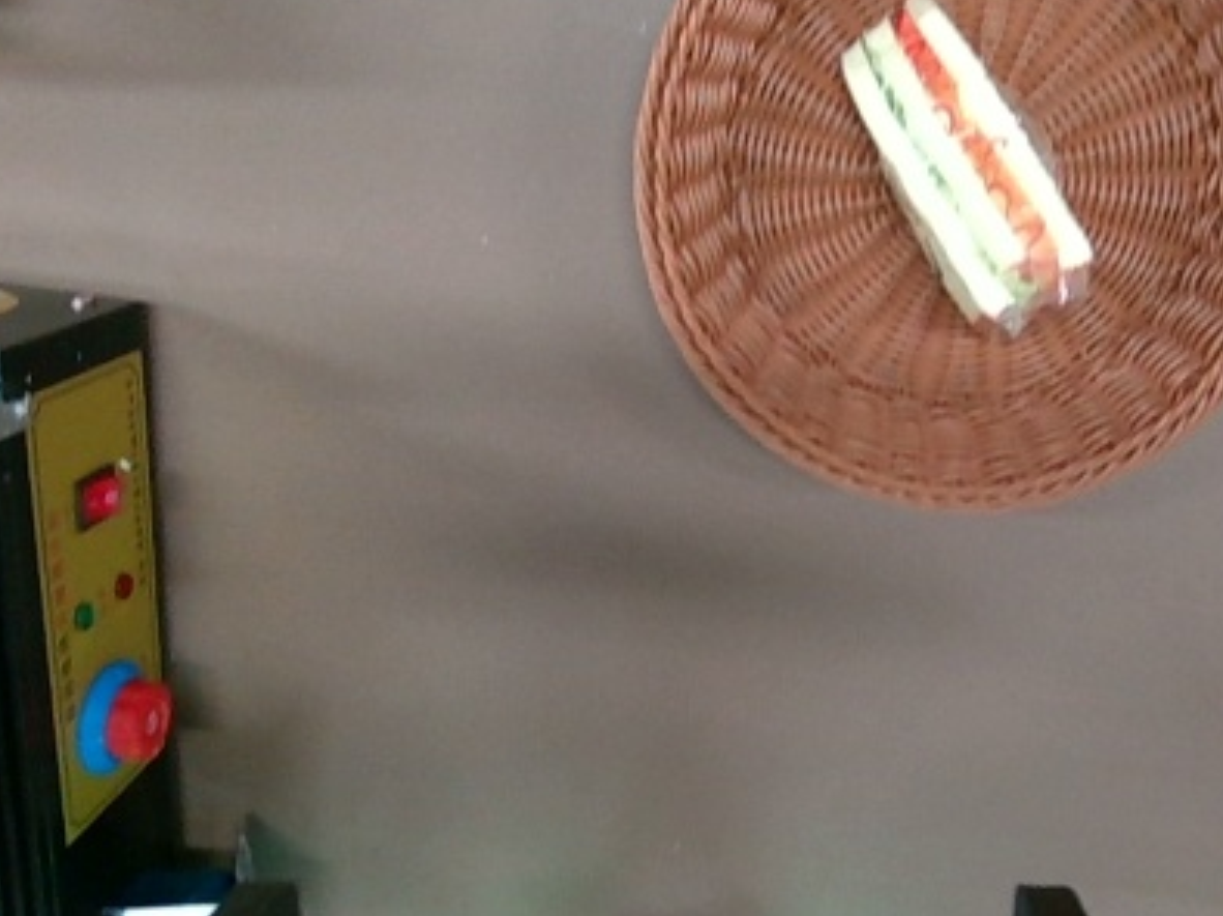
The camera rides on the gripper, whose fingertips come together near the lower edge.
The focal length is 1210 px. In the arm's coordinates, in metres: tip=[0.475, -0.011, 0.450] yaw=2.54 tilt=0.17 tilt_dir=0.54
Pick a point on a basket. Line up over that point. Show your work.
Basket: at (780, 302)
Going straight down, the gripper lands at: (789, 336)
Error right in the image ≈ -0.005 m
Error up in the image ≈ 0.016 m
Image right, in the arm's axes = (cos(yaw), sin(yaw)) = (cos(2.54), sin(2.54)) = (-0.824, 0.566)
Image up, in the arm's axes = (-sin(yaw), cos(yaw)) = (-0.566, -0.824)
Move = error right × image right + error up × image up = -0.005 × (-0.824, 0.566) + 0.016 × (-0.566, -0.824) = (-0.005, -0.016) m
Target = tip + move = (0.475, -0.011) + (-0.005, -0.016) = (0.470, -0.027) m
Distance to move = √((-0.005)² + (-0.016)²) = 0.017 m
Already lined up (within 0.02 m)? 0.017 < 0.02, so yes
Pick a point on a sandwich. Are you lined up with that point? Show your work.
Sandwich: at (970, 159)
Going straight down, the gripper lands at: (789, 336)
Error right in the image ≈ 0.073 m
Error up in the image ≈ 0.084 m
Image right, in the arm's axes = (cos(yaw), sin(yaw)) = (cos(2.54), sin(2.54)) = (-0.824, 0.566)
Image up, in the arm's axes = (-sin(yaw), cos(yaw)) = (-0.566, -0.824)
Move = error right × image right + error up × image up = 0.073 × (-0.824, 0.566) + 0.084 × (-0.566, -0.824) = (-0.108, -0.028) m
Target = tip + move = (0.475, -0.011) + (-0.108, -0.028) = (0.367, -0.039) m
Distance to move = √((-0.108)² + (-0.028)²) = 0.112 m
Lined up (within 0.02 m)? 0.112 ≥ 0.02, so no
